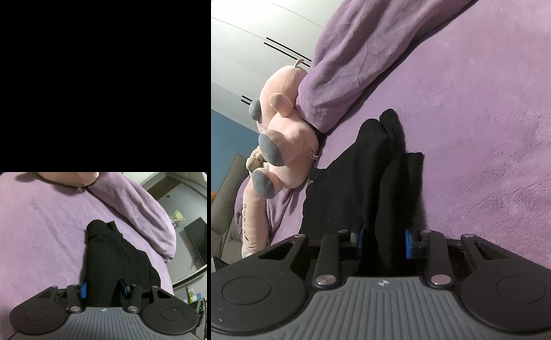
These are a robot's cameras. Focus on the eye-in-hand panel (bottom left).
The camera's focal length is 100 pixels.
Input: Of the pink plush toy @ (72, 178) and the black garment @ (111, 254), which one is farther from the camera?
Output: The pink plush toy.
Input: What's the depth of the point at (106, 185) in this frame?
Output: ~0.313m.
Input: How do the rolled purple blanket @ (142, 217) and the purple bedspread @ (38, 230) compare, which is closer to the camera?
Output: The purple bedspread.
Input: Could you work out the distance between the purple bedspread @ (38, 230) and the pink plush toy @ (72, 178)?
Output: ~0.241m.
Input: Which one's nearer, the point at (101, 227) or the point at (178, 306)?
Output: The point at (178, 306).
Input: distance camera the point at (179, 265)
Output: ~1.432m.
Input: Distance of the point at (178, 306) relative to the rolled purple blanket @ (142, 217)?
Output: ~0.423m.
